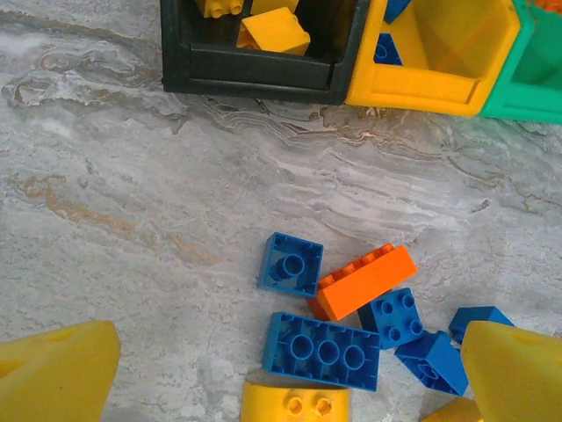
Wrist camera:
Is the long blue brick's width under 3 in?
yep

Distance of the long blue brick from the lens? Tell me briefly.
In this image, the depth of the long blue brick is roughly 7.8 in.

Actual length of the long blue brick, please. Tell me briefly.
The real-world length of the long blue brick comes to approximately 2.6 in.

